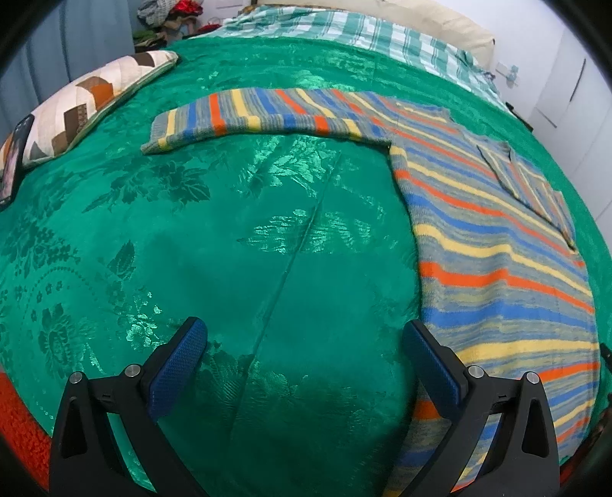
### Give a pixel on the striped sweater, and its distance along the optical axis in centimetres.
(497, 244), 14.6 cm

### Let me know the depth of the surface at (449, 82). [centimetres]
57.5

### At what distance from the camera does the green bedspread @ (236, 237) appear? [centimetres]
12.6

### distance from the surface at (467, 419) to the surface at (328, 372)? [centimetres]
6.5

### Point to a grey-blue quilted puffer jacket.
Not found.

